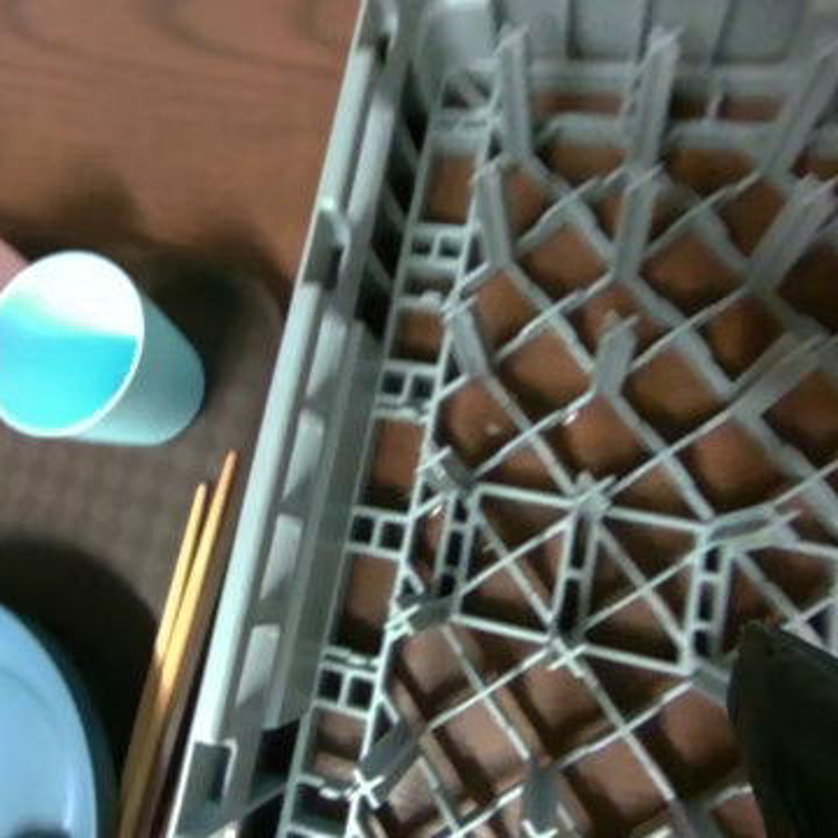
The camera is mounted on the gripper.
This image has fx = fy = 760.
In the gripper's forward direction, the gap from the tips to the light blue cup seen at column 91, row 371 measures 265 mm.
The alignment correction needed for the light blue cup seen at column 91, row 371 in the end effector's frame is 124 mm to the left and 60 mm down.
